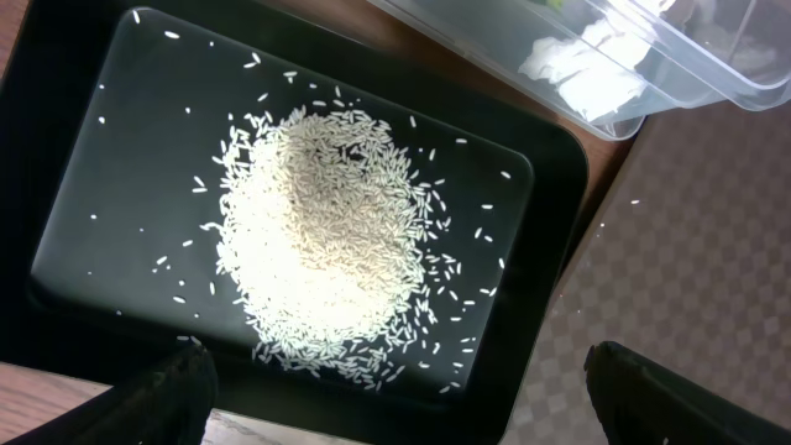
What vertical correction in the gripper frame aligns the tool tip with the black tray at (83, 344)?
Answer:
down by 70 mm
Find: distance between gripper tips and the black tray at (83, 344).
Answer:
191 mm
